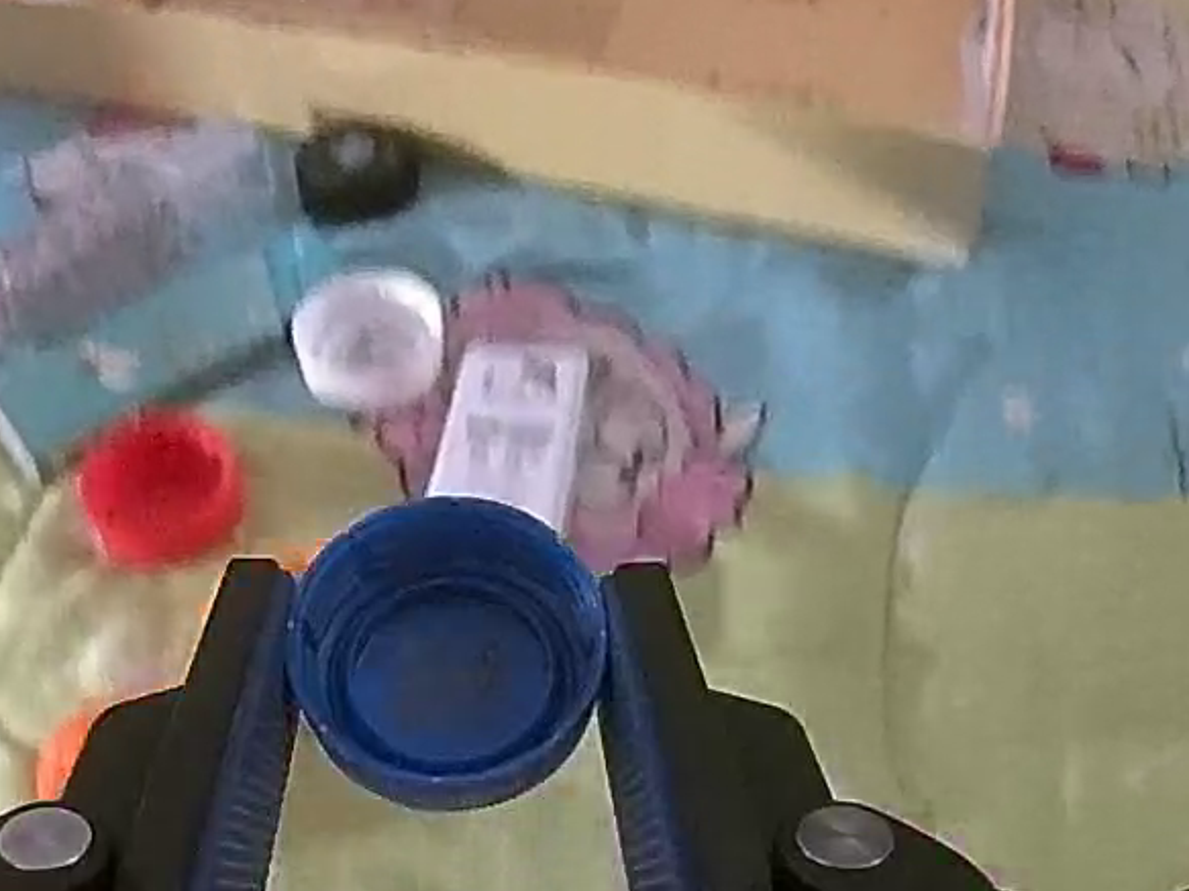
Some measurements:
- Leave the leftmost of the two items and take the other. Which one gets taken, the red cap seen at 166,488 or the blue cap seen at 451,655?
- the blue cap
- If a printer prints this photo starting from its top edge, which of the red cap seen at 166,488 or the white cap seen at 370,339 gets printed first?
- the white cap
